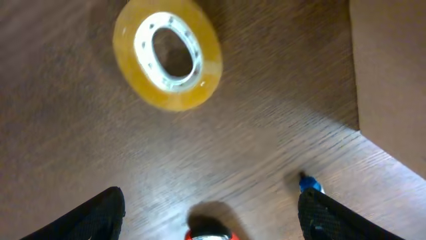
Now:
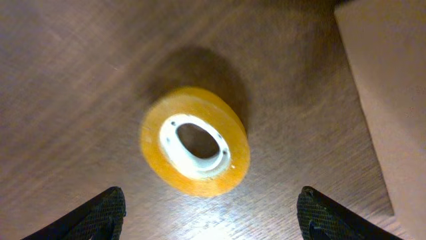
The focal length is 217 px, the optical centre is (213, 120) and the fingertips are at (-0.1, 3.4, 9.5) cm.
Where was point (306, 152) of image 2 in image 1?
[291, 57]
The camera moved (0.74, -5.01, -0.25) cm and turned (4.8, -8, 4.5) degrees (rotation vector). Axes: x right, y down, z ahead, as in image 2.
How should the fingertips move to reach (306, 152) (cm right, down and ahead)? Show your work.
Match in image 1: (291, 57)
Lens distortion: small
Without the rotation = (291, 57) rotated by (-4.8, 8, -4.5) degrees = (320, 66)
Shift in y = 66 − 152 = -86 px
Pixels from centre = 66 − 120 = -54 px
Depth = (focal length × move down − pixels from centre × move ahead) ÷ shift = (217 × (-5.01) − (-54) × (-0.25)) ÷ (-86) = (-1087.17 − 13.5) ÷ (-86) = -1100.67 ÷ (-86) = 12.8 cm
Right of the camera = (x − centre x) × depth ÷ focal length = (306 − 213) × 12.8 ÷ 217 = 5.5 cm
Down from the camera = (y − centre y) × depth ÷ focal length = (152 − 120) × 12.8 ÷ 217 = 1.9 cm
Offset = (right, down, depth) − fingertips = (5.5, 1.9, 12.8) − (-0.1, 3.4, 9.5) = (5.6, -1.5, 3.3) cm
Is that point where the fingertips would close? no
